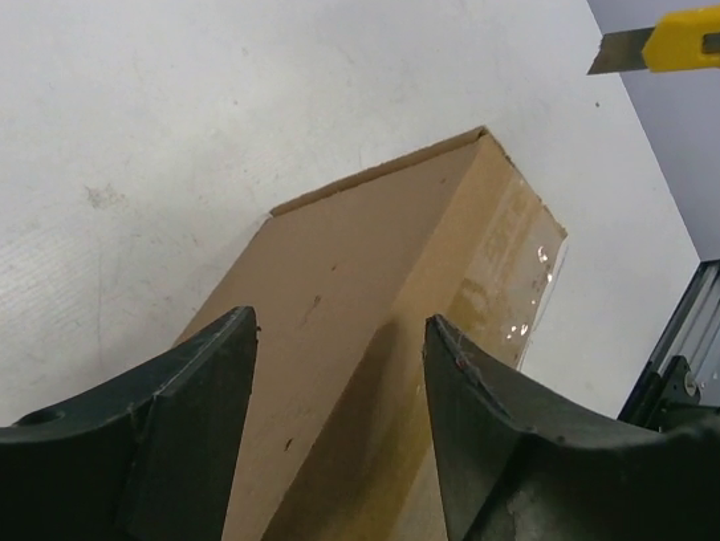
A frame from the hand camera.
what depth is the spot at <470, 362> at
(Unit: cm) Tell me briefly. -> Approximately 10.5 cm.
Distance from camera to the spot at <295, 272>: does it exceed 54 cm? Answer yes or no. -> No
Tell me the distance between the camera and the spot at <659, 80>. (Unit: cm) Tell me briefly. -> About 68.5 cm from the camera.
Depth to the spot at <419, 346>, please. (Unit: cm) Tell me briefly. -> Its depth is about 16.5 cm.
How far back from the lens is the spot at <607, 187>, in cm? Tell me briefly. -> The camera is 59.9 cm from the spot at <607, 187>.
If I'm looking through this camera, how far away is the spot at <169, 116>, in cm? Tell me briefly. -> 31.3 cm, roughly.
